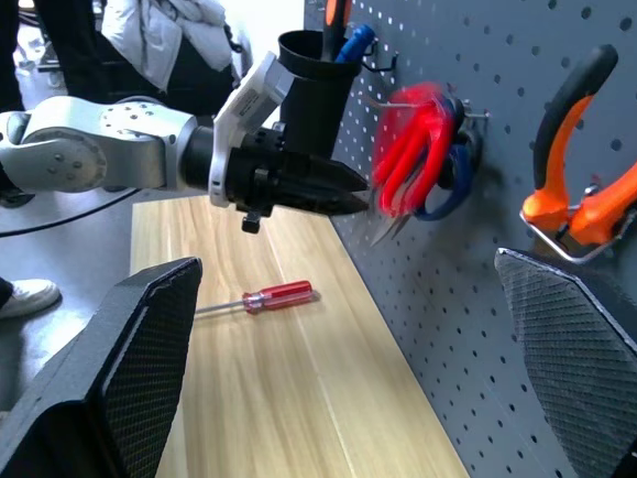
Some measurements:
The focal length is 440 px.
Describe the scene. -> A white and black robot arm reaches over a light wooden surface toward tools hanging on a grey pegboard. A tool with a red handle lies on the wood, and a black cup holding tools is mounted on the board. Dark gripper jaws show at the left and right edges, and part of a person's leg and a white shoe are visible in the background.
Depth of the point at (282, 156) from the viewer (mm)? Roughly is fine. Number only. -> 341
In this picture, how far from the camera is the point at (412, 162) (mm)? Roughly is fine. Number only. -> 310
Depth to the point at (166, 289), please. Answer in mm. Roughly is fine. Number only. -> 81
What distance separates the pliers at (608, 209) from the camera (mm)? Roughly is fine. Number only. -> 194
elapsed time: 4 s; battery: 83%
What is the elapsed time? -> 4 s
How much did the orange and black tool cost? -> I can't tell its price from the photo.
